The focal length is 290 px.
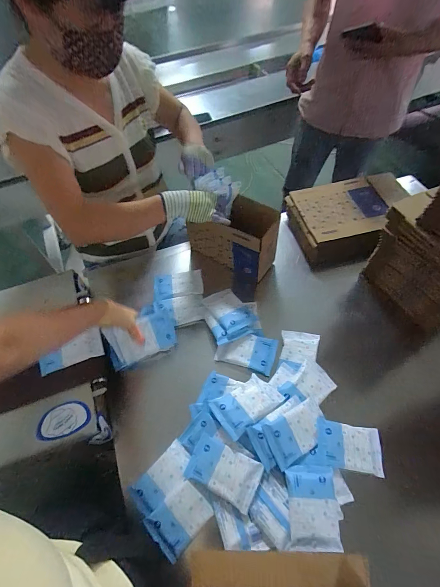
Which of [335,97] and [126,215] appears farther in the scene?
[335,97]

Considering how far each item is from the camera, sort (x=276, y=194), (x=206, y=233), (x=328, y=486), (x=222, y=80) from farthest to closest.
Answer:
(x=276, y=194), (x=222, y=80), (x=206, y=233), (x=328, y=486)

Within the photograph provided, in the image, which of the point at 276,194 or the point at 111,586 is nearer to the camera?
the point at 111,586

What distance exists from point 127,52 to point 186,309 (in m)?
0.62

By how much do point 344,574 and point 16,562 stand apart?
401 mm

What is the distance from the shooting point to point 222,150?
1291 millimetres

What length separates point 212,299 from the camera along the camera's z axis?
0.76 meters

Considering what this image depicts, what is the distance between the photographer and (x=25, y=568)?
6.51 inches

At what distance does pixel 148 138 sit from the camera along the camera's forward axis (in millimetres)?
790

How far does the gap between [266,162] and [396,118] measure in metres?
0.73

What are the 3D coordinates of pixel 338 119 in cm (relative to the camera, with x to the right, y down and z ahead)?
(47.7, -69.8, 125.5)

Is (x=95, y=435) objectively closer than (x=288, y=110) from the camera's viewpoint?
Yes

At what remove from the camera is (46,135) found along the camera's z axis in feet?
1.96

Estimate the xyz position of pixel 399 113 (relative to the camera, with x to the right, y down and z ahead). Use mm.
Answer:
(648, -645, 1129)

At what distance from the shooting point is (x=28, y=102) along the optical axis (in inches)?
22.90

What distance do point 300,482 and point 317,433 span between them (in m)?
0.10

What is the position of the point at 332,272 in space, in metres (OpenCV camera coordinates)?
(0.321, -0.057, 0.853)

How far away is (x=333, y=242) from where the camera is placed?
31.64 inches

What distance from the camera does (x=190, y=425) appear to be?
579 mm

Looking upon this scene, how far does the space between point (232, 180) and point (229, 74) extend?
83.7cm

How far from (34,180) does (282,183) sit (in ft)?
5.01

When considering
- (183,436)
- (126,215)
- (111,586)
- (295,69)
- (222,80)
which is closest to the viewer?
(111,586)

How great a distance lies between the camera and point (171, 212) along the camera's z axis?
0.69 metres
